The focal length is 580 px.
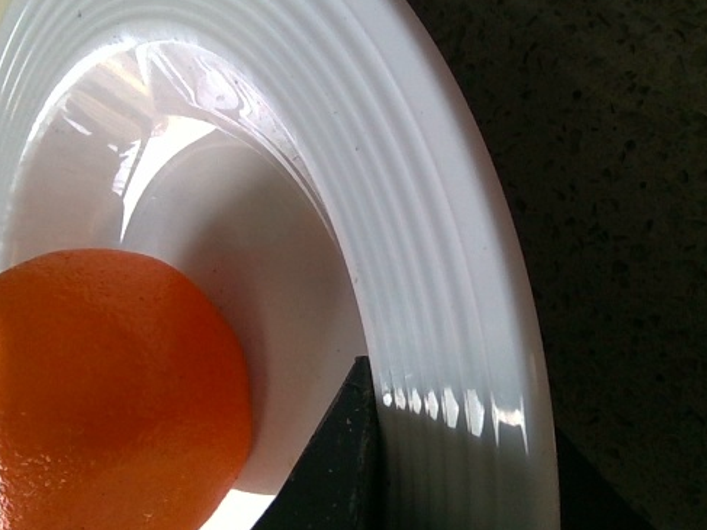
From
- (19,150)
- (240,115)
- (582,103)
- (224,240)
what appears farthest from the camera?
(19,150)

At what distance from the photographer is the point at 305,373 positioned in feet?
0.42

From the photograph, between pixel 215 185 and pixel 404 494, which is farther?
pixel 215 185

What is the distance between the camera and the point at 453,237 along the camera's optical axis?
6.7 cm

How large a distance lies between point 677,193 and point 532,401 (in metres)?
0.05

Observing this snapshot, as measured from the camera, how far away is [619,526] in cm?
6.4

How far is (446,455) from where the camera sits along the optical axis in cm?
7.2

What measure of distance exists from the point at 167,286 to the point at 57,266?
23 mm

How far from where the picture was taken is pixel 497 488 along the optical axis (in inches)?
2.71

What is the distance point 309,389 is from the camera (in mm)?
127

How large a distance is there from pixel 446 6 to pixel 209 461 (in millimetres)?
105

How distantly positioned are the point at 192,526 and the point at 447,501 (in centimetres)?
8.0

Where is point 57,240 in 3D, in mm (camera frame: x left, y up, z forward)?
(87, 7, 175)

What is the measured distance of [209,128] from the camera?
13.2 centimetres

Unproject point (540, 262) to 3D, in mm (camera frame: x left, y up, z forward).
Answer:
(-34, 1, 104)

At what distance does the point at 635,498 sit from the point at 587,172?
5.7 cm

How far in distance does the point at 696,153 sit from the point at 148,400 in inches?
4.18

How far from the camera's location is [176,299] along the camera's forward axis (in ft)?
0.45

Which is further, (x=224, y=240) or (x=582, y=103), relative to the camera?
(x=224, y=240)

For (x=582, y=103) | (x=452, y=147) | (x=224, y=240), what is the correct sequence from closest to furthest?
1. (x=452, y=147)
2. (x=582, y=103)
3. (x=224, y=240)

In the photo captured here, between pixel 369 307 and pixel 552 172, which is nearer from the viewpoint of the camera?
pixel 369 307

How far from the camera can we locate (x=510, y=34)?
10.3 cm

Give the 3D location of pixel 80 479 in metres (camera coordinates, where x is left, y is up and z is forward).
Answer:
(0.048, -0.038, 0.106)
